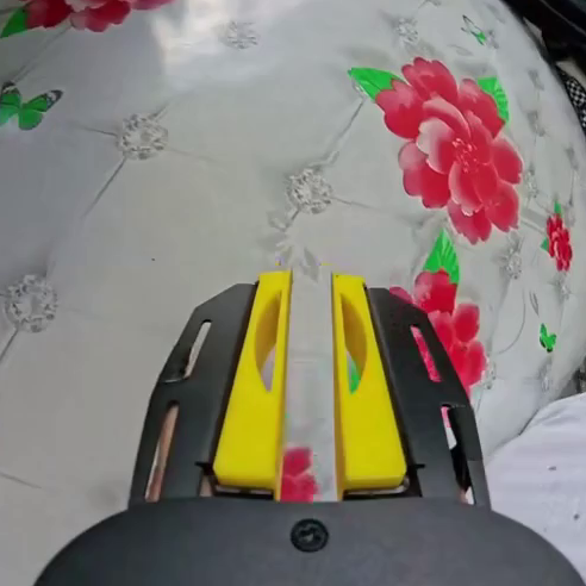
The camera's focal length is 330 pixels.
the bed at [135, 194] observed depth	22 centimeters
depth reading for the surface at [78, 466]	19 centimeters
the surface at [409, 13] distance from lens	33 centimeters
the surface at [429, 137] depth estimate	31 centimeters
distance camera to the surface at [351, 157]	27 centimeters
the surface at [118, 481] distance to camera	20 centimeters
